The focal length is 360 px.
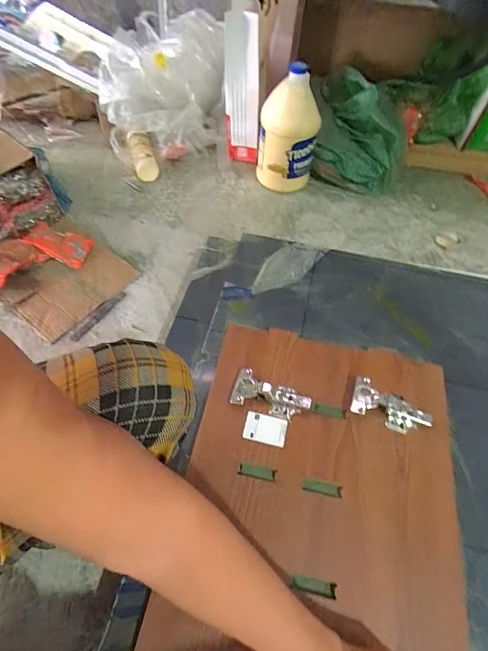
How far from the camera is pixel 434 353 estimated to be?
609 mm

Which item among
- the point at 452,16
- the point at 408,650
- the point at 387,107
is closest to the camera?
the point at 408,650

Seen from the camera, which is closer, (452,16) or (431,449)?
(431,449)

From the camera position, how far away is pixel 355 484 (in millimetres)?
482

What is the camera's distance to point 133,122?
37.17 inches

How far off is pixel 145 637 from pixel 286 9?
1.160m

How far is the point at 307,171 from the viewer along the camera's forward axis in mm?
936

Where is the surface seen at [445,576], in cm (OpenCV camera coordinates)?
(22.9, 28.5, 40.9)

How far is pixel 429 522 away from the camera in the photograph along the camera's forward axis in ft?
1.448

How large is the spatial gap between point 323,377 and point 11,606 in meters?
0.541

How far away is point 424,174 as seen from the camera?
1.009 m

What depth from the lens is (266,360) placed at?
0.581 metres

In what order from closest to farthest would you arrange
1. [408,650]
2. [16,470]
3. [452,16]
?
1. [16,470]
2. [408,650]
3. [452,16]

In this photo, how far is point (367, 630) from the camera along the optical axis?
1.308 ft

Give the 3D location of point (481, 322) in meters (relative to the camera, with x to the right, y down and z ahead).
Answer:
(0.420, -0.006, 0.635)

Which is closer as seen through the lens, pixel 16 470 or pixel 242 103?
pixel 16 470

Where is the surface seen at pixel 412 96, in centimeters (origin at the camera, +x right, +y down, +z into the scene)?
(41.8, -56.6, 89.2)

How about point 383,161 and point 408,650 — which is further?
point 383,161

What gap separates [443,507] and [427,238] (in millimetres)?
641

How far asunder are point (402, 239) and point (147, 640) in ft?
2.920

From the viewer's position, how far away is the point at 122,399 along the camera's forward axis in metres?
0.283

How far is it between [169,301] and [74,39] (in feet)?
2.919

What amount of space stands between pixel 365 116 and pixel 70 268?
80.7 centimetres
